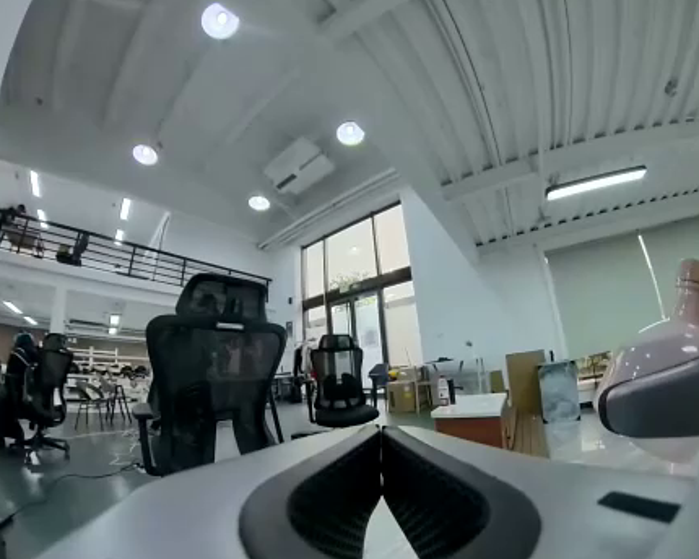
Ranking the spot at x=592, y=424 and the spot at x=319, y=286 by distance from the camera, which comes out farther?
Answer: The spot at x=319, y=286.
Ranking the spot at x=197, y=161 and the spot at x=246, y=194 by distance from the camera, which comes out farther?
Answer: The spot at x=246, y=194.
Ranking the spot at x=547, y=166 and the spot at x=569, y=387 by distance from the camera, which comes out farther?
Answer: The spot at x=569, y=387.
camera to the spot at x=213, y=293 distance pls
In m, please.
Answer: Around 0.80 meters.
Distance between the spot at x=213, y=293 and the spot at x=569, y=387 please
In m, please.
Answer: Around 3.96 meters.
